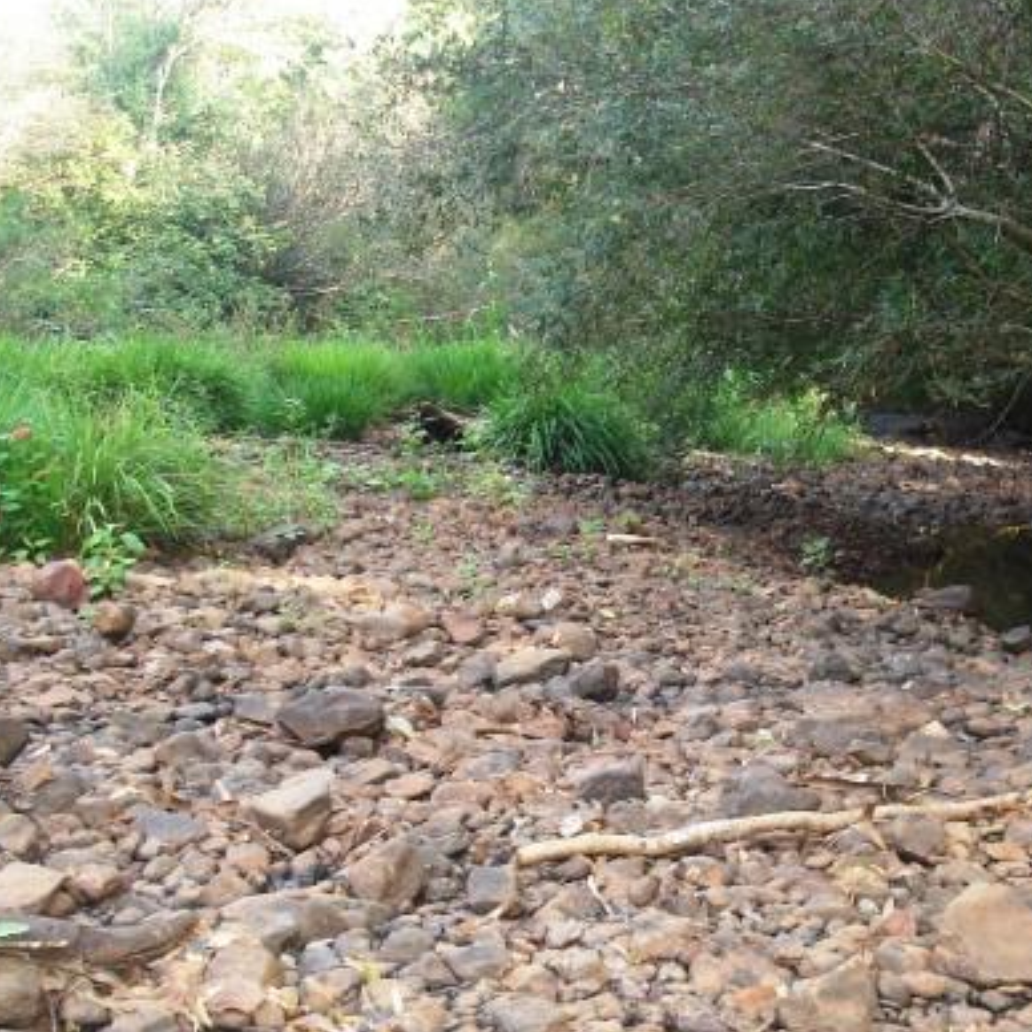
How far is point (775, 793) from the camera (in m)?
2.908
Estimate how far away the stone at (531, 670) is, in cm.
381.6
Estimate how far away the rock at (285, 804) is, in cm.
269.9
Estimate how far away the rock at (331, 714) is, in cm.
322.5
